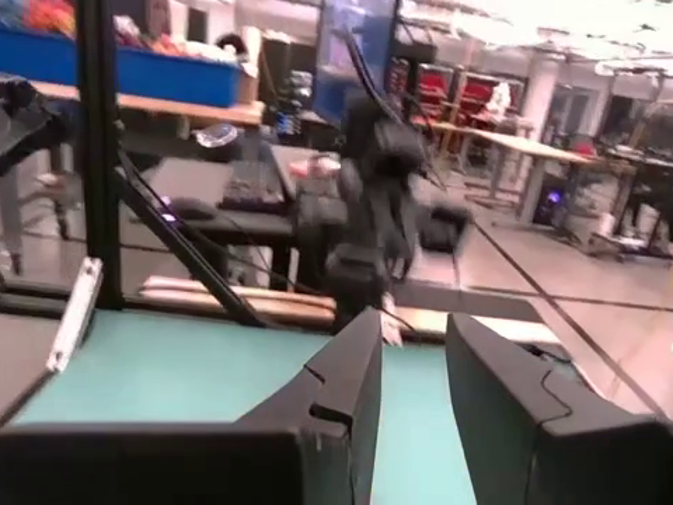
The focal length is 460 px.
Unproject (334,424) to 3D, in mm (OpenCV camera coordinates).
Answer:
(0, 22, 58)

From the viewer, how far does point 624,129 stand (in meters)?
4.198

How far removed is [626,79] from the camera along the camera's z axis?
13.772ft

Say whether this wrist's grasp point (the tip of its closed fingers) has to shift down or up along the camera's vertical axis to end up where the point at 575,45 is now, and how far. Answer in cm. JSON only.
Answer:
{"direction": "up", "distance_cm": 202.4}

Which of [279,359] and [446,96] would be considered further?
[446,96]

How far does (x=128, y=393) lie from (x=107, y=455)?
62.2 centimetres

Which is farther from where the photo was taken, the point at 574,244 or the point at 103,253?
the point at 574,244

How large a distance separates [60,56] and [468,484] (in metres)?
1.731

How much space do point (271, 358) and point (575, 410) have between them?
2.189ft

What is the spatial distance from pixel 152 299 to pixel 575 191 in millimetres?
4419

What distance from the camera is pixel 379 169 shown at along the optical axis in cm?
51.0

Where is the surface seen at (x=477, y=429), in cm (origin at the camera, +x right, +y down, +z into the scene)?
(2.6, 3.3, 8.2)

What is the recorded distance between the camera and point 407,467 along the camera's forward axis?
518mm

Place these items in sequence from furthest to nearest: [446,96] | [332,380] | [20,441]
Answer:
[446,96] → [332,380] → [20,441]

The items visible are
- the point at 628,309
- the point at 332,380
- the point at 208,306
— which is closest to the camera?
the point at 332,380

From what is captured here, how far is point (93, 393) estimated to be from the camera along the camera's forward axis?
57.5cm

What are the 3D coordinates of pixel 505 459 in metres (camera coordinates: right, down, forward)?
(0.027, 0.033, 0.070)

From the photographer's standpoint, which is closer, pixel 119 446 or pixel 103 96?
pixel 119 446

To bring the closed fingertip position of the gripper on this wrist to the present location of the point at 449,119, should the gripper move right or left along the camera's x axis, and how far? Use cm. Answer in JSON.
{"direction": "right", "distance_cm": 111.7}

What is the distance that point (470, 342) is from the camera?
0.276ft

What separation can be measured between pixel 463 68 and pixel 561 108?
109.9 cm

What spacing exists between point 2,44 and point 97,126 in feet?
4.274

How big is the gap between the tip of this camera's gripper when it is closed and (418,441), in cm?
51.2

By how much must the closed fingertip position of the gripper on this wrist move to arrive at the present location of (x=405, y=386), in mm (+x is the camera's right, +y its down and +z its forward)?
(88, 182, 565)

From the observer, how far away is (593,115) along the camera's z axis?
4.388 m

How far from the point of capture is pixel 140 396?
0.580 m

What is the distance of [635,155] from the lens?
13.334ft
